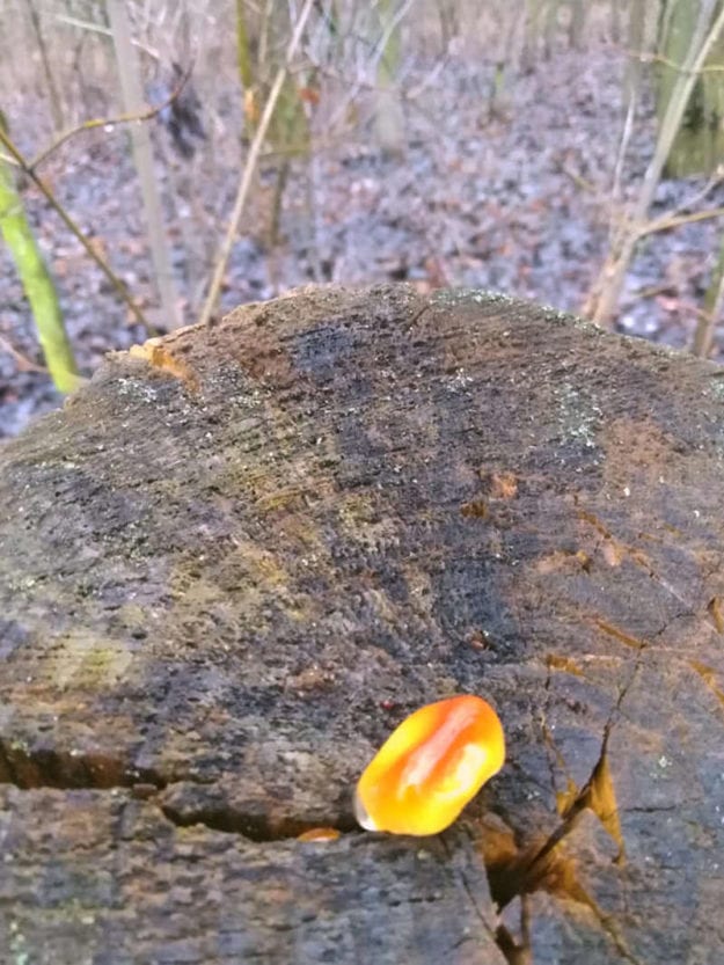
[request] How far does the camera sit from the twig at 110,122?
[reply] Its depth is about 142.7 centimeters.
